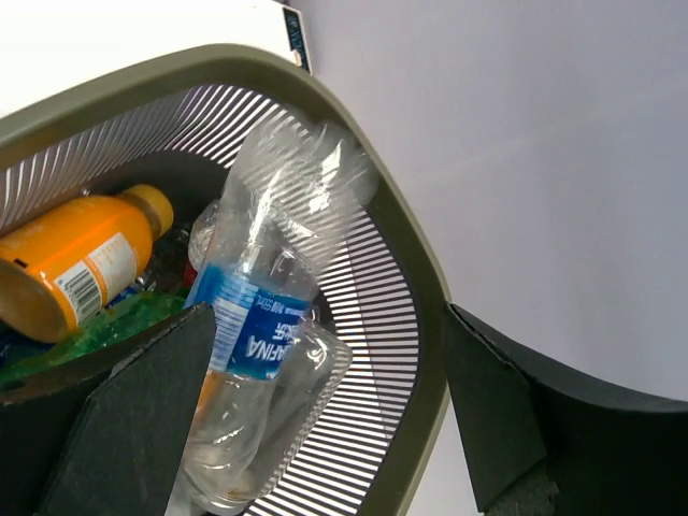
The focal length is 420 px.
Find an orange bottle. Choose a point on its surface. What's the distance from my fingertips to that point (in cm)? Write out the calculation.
Where the fingertips would meet: pixel (326, 311), depth ≈ 14.9 cm
Orange bottle: pixel (75, 257), depth ≈ 22.0 cm
Ahead = object depth - fingertip depth = 22.0 - 14.9 = 7.1 cm
Right of the fingertips ≈ -13.5 cm
Down from the fingertips ≈ -2.0 cm
Total distance = √(ahead² + right² + down²) = √(7.1² + (-13.5)² + (-2.0)²) = 15.4 cm
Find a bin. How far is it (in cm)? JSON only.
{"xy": [166, 120], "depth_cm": 22.3}
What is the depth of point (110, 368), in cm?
8.5
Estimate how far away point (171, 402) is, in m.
0.113
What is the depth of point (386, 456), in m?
0.258
